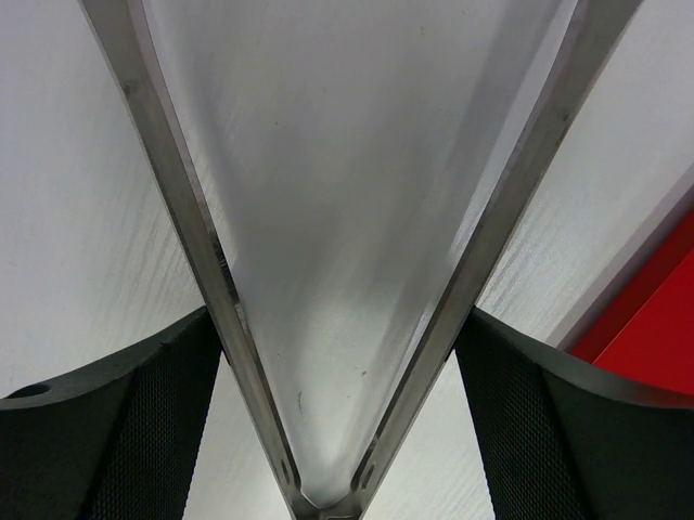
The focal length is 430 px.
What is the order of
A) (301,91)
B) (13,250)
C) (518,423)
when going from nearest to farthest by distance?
(518,423), (301,91), (13,250)

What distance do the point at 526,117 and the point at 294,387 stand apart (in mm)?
124

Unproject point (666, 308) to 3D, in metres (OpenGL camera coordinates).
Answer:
(0.112, -0.016, -0.149)

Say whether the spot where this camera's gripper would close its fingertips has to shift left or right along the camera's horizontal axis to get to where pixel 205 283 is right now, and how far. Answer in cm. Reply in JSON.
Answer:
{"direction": "left", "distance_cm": 4.6}

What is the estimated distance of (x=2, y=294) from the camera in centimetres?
15.0

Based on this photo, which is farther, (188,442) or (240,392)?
(240,392)

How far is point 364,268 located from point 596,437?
0.289 ft

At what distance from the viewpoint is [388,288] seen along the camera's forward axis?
0.15m

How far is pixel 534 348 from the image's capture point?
0.334ft

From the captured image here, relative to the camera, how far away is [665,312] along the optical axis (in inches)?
5.88

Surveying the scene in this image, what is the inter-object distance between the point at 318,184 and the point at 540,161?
0.225ft

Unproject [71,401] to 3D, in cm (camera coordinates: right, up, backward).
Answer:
(-4.4, -2.2, -6.7)

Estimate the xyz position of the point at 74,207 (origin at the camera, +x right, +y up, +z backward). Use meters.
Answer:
(-0.088, 0.018, -0.136)

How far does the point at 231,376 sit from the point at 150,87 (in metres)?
0.10

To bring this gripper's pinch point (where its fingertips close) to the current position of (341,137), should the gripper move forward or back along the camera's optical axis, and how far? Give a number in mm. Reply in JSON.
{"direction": "back", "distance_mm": 22}

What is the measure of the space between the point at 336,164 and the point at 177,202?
0.171 ft

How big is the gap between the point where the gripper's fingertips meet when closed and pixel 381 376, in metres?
0.03

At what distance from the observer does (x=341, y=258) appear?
0.14m

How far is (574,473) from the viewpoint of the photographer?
0.07 metres

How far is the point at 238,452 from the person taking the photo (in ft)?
0.59

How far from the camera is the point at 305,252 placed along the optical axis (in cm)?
14.2

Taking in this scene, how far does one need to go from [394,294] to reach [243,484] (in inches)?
4.55

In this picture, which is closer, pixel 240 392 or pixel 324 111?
pixel 324 111

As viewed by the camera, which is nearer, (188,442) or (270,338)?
(188,442)

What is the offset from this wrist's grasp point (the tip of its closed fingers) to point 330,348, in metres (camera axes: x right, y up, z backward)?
(-0.003, -0.014, -0.009)

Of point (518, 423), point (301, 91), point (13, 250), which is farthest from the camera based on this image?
point (13, 250)

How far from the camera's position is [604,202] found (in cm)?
13.5
